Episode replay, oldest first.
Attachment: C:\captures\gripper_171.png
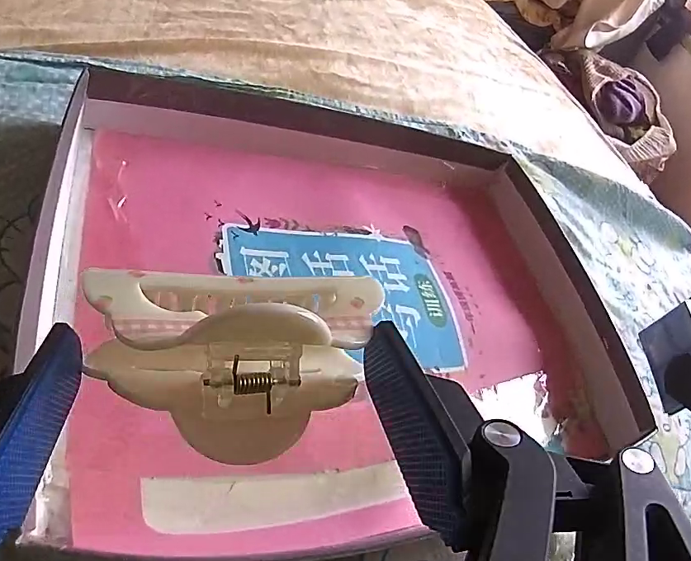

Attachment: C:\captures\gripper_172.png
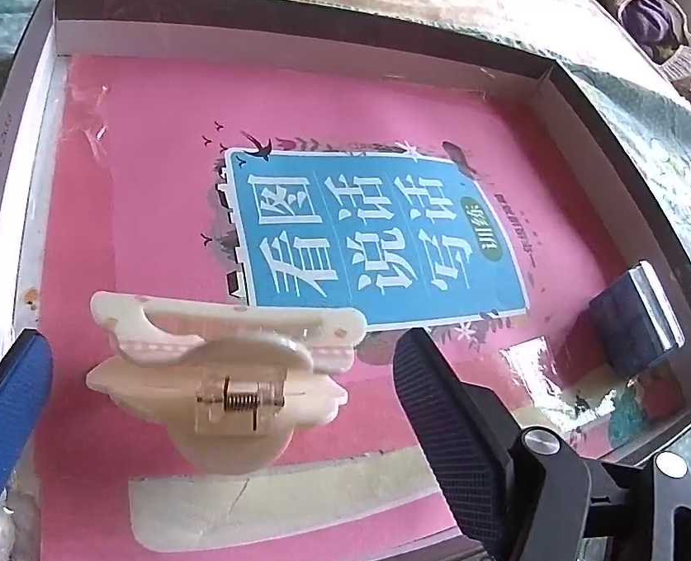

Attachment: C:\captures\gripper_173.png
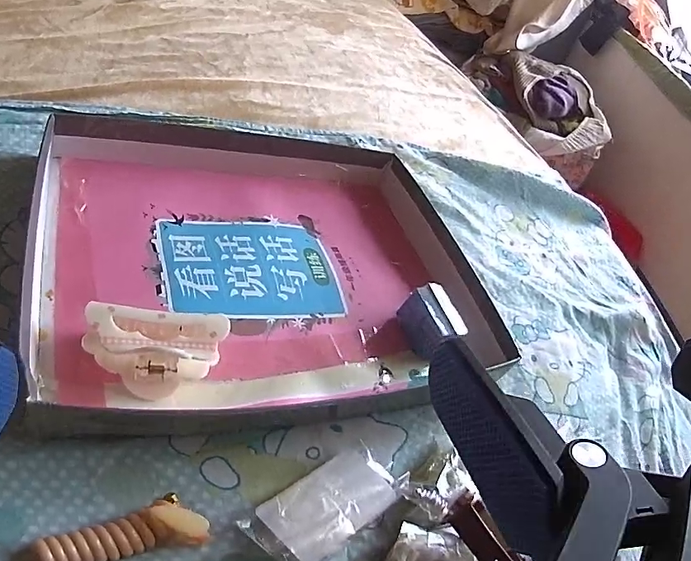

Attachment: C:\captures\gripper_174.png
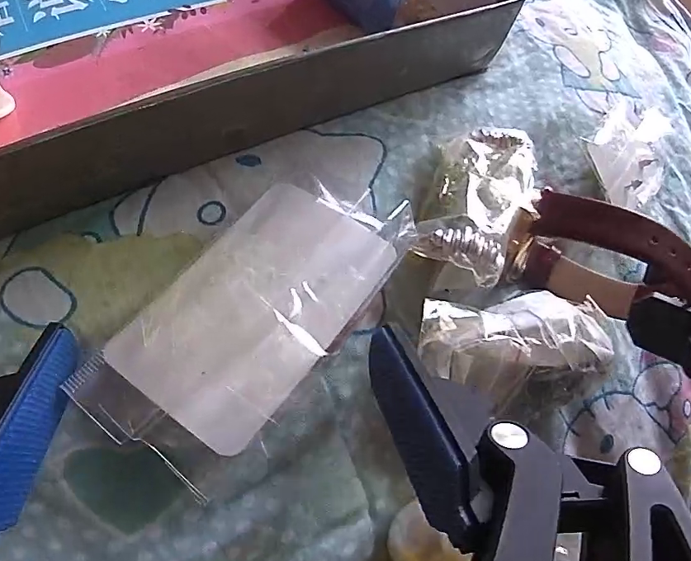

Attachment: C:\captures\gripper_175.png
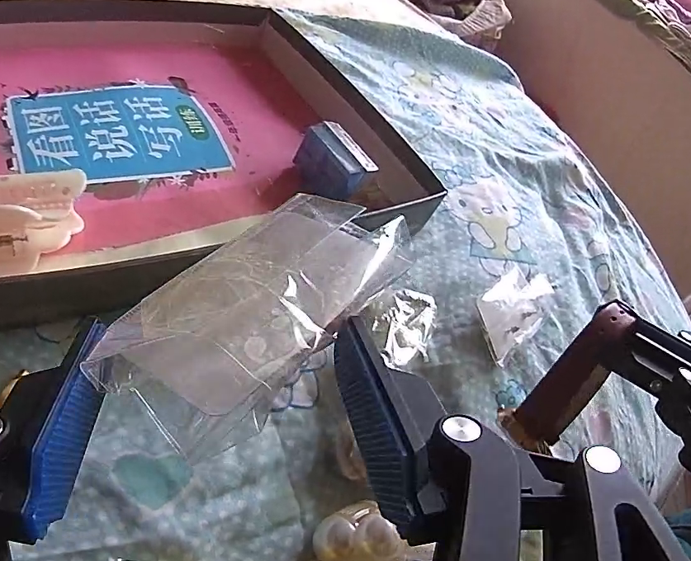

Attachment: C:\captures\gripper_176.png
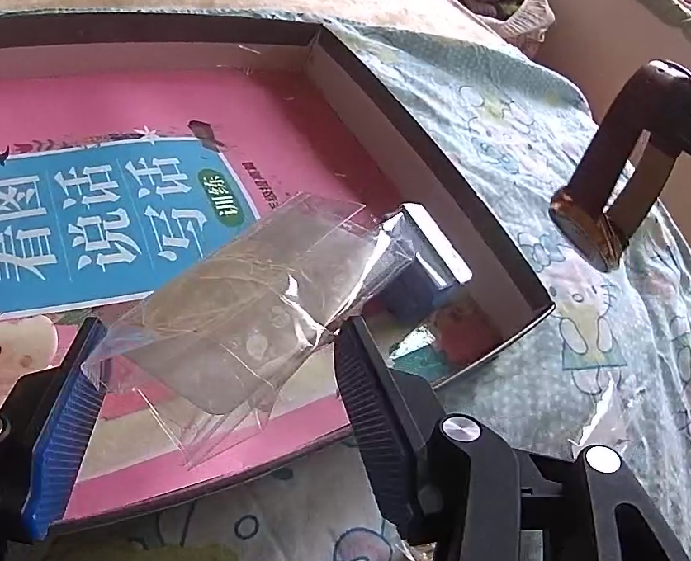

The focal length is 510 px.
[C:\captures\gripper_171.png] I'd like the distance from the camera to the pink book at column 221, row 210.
about 24.9 centimetres
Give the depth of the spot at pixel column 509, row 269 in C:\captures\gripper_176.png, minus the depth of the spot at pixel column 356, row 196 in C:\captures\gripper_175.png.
-8.0 centimetres
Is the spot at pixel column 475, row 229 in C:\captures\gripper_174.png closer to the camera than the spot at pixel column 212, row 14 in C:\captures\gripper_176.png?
yes
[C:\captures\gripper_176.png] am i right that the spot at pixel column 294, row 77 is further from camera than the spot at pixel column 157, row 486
yes
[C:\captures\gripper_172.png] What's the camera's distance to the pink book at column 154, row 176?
about 17.6 centimetres
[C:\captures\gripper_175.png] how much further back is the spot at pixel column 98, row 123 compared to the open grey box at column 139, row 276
about 7.1 centimetres
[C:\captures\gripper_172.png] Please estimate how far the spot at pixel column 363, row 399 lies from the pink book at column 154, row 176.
about 11.0 centimetres
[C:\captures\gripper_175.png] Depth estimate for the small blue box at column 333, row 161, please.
about 28.2 centimetres
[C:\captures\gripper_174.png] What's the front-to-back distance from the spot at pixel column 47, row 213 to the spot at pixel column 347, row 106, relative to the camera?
about 4.9 centimetres
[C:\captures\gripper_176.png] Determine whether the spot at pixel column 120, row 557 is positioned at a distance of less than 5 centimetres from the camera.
no
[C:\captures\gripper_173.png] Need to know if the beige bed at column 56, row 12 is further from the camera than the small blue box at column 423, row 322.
yes
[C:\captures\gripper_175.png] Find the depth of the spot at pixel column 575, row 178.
about 49.3 centimetres
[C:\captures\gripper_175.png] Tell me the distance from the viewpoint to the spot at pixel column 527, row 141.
about 51.1 centimetres
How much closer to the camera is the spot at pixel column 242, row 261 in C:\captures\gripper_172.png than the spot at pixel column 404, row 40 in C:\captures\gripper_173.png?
70.8 centimetres
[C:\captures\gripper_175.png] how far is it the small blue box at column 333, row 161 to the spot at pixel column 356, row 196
about 4.0 centimetres
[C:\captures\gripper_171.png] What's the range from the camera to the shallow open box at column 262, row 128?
about 28.1 centimetres
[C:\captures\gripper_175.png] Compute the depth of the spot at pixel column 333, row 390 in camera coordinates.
about 22.8 centimetres
